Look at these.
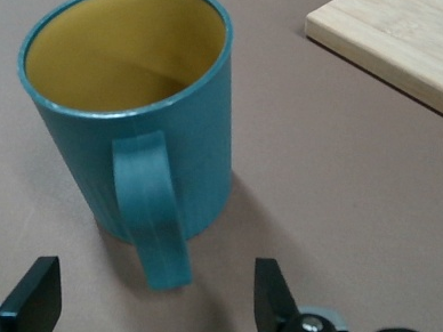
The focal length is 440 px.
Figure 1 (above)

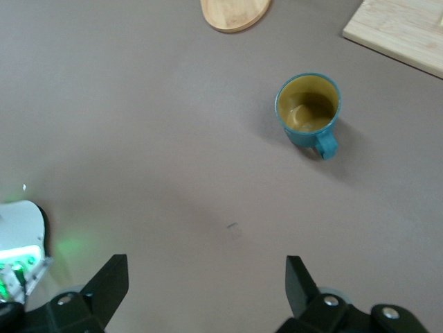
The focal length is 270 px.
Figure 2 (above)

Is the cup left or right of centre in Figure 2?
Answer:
Right.
